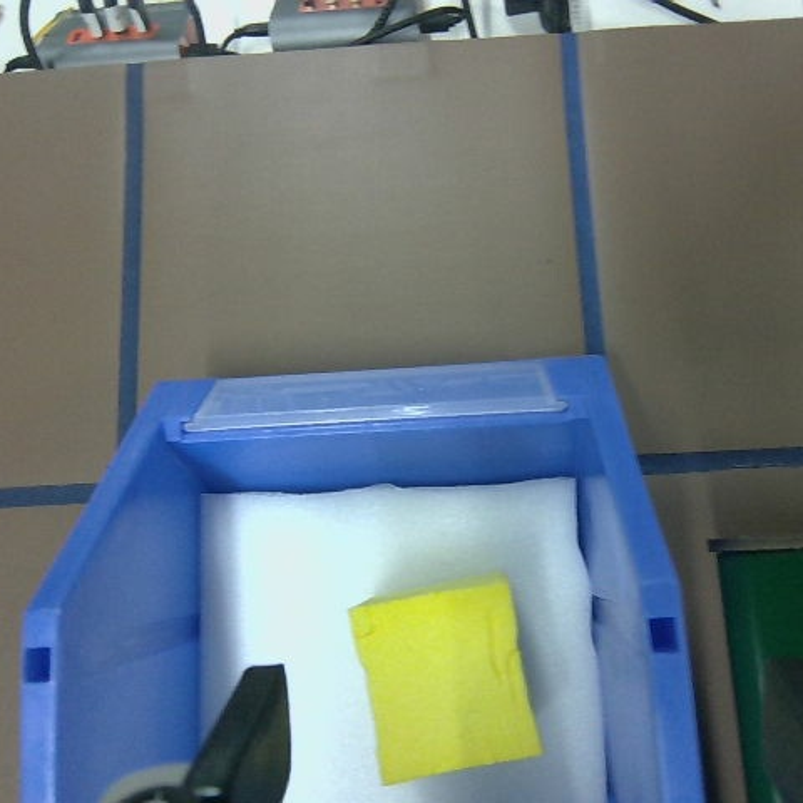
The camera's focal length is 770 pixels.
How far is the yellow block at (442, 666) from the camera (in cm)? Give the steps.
True size ≈ 6.2 cm
Opposite edges: (428, 589), (462, 768)
Size in pixels = √((462 - 428)² + (768 - 589)²) = 182 px
Depth = focal length × true size / size in pixels = 770 × 6.2 / 182 = 26.2 cm
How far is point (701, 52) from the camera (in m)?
0.419
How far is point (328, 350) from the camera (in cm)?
39.9
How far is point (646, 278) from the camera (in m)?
0.397
